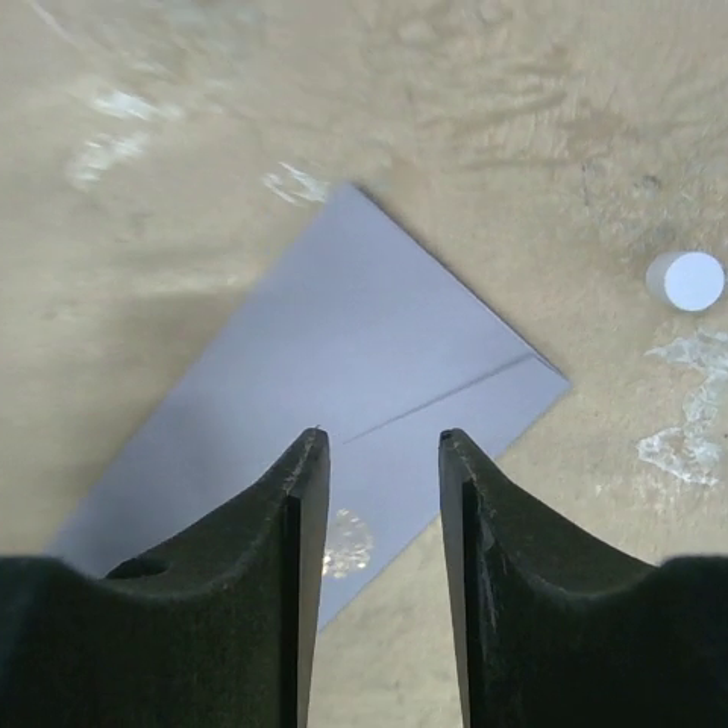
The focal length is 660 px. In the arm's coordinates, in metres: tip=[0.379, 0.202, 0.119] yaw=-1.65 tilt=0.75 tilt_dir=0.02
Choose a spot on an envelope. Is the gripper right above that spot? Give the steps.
Envelope: at (363, 349)
Going straight down, the gripper lands at: (412, 422)
Error right in the image ≈ -0.018 m
Error up in the image ≈ 0.029 m
Image right, in the arm's axes = (cos(yaw), sin(yaw)) = (cos(-1.65), sin(-1.65)) = (-0.079, -0.997)
Image up, in the arm's axes = (-sin(yaw), cos(yaw)) = (0.997, -0.079)
Move = error right * image right + error up * image up = -0.018 * (-0.079, -0.997) + 0.029 * (0.997, -0.079) = (0.030, 0.016) m
New position = tip + move = (0.379, 0.202) + (0.030, 0.016) = (0.409, 0.218) m
Distance to move = sqrt(0.030^2 + 0.016^2) = 0.034 m
Lined up (within 0.02 m)? 0.034 >= 0.02, so no
